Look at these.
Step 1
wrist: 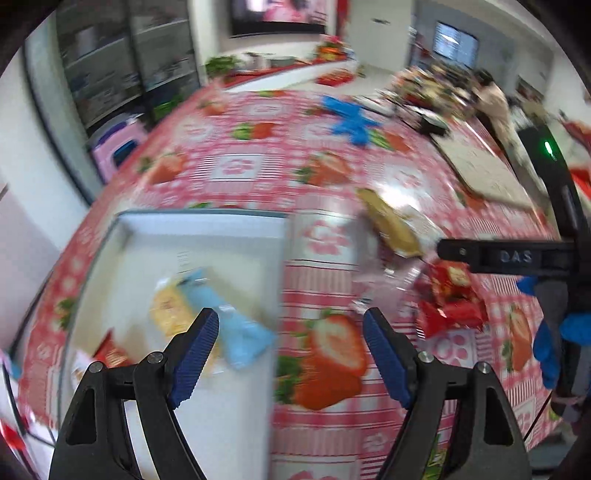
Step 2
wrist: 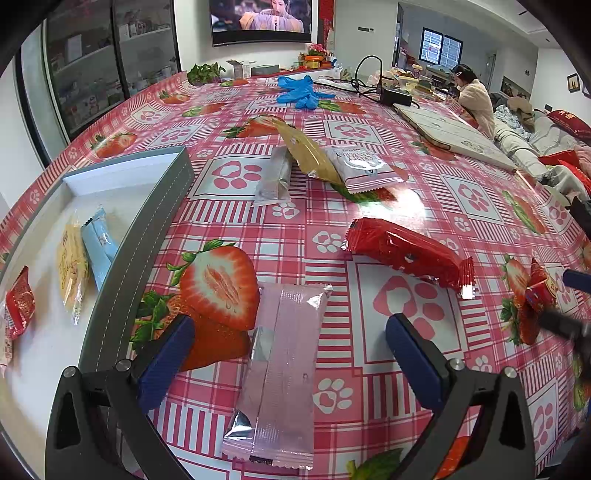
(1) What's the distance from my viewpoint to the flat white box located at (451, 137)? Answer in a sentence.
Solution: The depth at the flat white box located at (451, 137) is 27.3 centimeters.
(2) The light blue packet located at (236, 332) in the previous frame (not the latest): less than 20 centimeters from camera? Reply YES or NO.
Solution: YES
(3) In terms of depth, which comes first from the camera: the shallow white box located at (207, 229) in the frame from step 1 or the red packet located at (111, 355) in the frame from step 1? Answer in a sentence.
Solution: In the comparison between the shallow white box located at (207, 229) in the frame from step 1 and the red packet located at (111, 355) in the frame from step 1, the closer to the camera is the red packet.
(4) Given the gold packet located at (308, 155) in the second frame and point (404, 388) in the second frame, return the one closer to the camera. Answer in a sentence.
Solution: When the gold packet located at (308, 155) in the second frame and point (404, 388) in the second frame are compared by distance to the camera, the closer is point (404, 388) in the second frame.
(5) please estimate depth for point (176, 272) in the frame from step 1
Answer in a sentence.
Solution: In camera coordinates, point (176, 272) in the frame from step 1 has a depth of 20.7 centimeters.
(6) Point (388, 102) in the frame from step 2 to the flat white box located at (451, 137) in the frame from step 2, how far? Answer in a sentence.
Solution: The distance separating point (388, 102) in the frame from step 2 and the flat white box located at (451, 137) in the frame from step 2 is roughly 17.2 centimeters.
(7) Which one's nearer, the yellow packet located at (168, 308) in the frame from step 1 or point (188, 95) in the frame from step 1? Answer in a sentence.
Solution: Of the yellow packet located at (168, 308) in the frame from step 1 and point (188, 95) in the frame from step 1, the lower depth value goes to the yellow packet located at (168, 308) in the frame from step 1.
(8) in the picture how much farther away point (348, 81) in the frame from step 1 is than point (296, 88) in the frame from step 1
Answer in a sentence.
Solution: The depth gap between point (296, 88) in the frame from step 1 and the farther point (348, 81) in the frame from step 1 is 39.6 centimeters.
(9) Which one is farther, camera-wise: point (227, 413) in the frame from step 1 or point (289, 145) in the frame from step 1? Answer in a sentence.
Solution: Of the pair point (227, 413) in the frame from step 1 and point (289, 145) in the frame from step 1, the one farther out is point (289, 145) in the frame from step 1.
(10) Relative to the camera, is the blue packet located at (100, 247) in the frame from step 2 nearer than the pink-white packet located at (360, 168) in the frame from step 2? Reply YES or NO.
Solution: YES
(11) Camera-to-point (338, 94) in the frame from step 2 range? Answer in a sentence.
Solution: The depth of point (338, 94) in the frame from step 2 is 40.2 centimeters.
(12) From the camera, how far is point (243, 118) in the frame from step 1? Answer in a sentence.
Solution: Measured from the camera, point (243, 118) in the frame from step 1 is 41.2 centimeters away.
